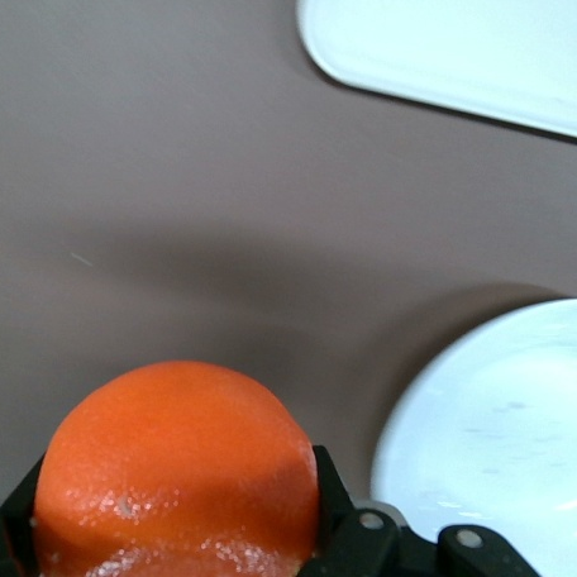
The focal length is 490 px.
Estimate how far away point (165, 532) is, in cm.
10.6
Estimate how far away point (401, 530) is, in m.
0.112
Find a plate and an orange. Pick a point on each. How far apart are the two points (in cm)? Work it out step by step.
Plate: pixel (499, 440), depth ≈ 33.3 cm
Orange: pixel (179, 475), depth ≈ 11.1 cm
Offset across the image ≈ 21.2 cm
Depth offset = 33.3 − 11.1 = 22.2 cm
Distance = √(offset across the image² + depth offset²) = √(21.2² + 22.2²) = 30.7 cm
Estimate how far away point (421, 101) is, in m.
0.282
